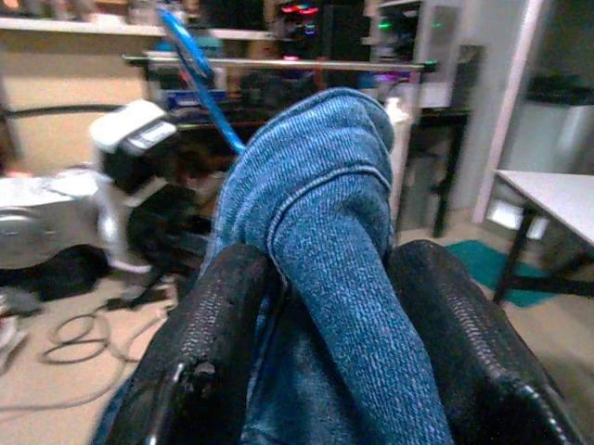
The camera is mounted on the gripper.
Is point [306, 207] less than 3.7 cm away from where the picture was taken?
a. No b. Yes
a. No
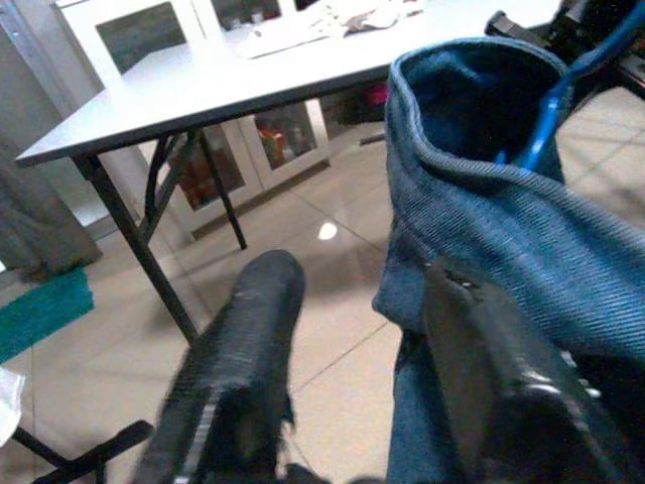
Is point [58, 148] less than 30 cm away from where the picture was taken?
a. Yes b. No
b. No
